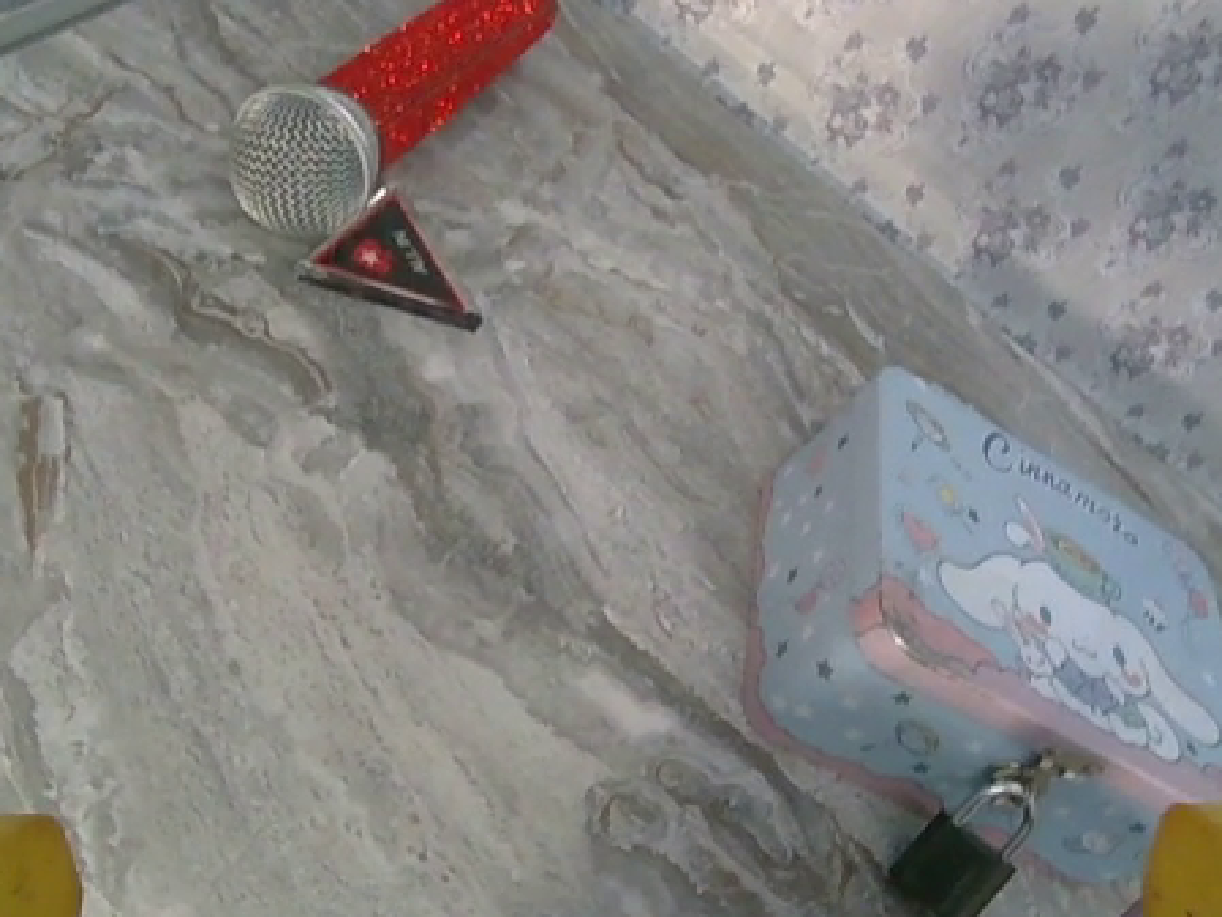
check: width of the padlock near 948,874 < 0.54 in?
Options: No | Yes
No
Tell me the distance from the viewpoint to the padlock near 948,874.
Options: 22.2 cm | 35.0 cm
35.0 cm
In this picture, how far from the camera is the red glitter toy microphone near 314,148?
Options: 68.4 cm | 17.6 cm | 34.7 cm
34.7 cm
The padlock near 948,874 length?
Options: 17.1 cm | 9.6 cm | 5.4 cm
5.4 cm
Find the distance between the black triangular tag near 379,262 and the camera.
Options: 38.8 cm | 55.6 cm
38.8 cm
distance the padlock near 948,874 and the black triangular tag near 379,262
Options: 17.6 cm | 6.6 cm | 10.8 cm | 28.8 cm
28.8 cm
